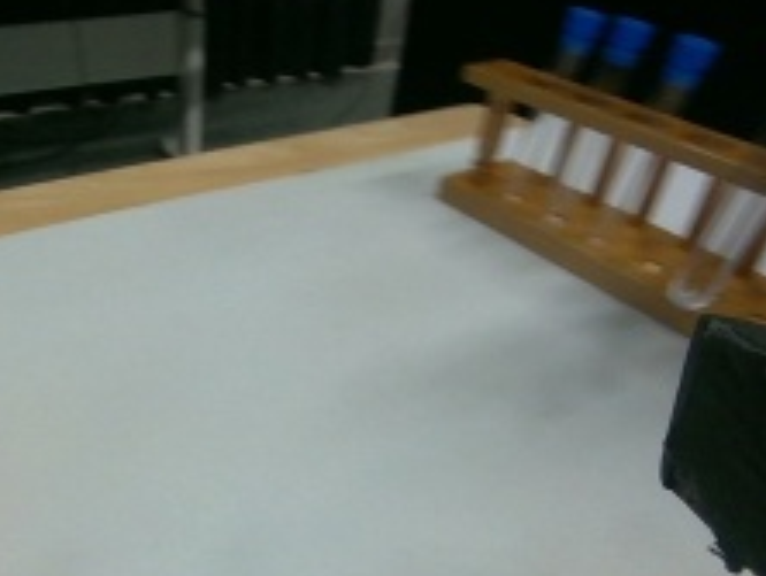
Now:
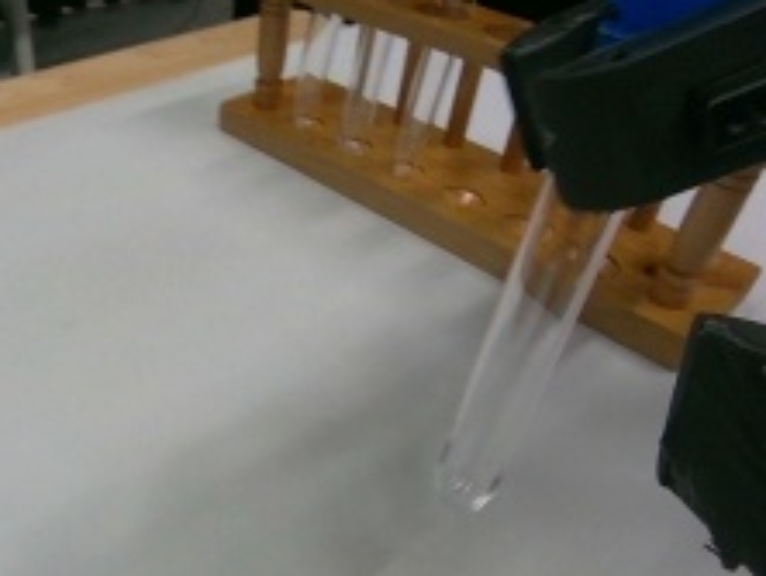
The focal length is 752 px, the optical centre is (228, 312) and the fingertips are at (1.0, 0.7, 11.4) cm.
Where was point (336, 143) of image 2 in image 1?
[540, 216]
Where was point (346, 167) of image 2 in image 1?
[549, 234]
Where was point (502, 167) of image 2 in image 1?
[682, 247]
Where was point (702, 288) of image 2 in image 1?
out of view
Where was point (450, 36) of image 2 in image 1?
[652, 138]
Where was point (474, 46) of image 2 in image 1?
[671, 147]
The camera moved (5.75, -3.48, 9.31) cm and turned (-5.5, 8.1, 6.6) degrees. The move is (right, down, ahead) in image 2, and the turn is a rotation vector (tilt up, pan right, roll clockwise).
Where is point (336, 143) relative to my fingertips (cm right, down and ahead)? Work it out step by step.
In image 1: (540, 216)
Lens distortion: small
With the camera's turn undone = (540, 216) rotated by (5.5, -8.1, -6.6) degrees = (410, 119)
Shift in x = 410 - 336 = 74 px
Pixels from centre = 410 - 228 = 182 px
Depth = (focal length × move right - pixels from centre × move ahead) / shift = (752 × 5.75 - 182 × 9.31) / 74 = (4324 - 1694.42) / 74 = 2629.58 / 74 = 35.5 cm
Right of the camera = (x - centre x) × depth / focal length = (336 - 228) × 35.5 / 752 = 5.1 cm
Down from the camera = (y - centre y) × depth / focal length = (143 - 312) × 35.5 / 752 = -8.0 cm
Offset = (right, down, depth) - fingertips = (5.1, -8.0, 35.5) - (1.0, 0.7, 11.4) = (4.1, -8.7, 24.1) cm
Between the fingers? no
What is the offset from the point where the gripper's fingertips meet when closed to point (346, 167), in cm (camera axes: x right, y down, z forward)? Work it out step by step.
In image 1: (549, 234)
Lens distortion: small
With the camera's turn undone = (549, 234) rotated by (5.5, -8.1, -6.6) degrees = (419, 136)
Shift in x = 419 - 346 = 73 px
Pixels from centre = 419 - 228 = 191 px
Depth = (focal length × move right - pixels from centre × move ahead) / shift = (752 × 5.75 - 191 × 9.31) / 73 = (4324 - 1778.21) / 73 = 2545.79 / 73 = 34.9 cm
Right of the camera = (x - centre x) × depth / focal length = (346 - 228) × 34.9 / 752 = 5.5 cm
Down from the camera = (y - centre y) × depth / focal length = (167 - 312) × 34.9 / 752 = -6.7 cm
Offset = (right, down, depth) - fingertips = (5.5, -6.7, 34.9) - (1.0, 0.7, 11.4) = (4.5, -7.4, 23.5) cm
Between the fingers? no
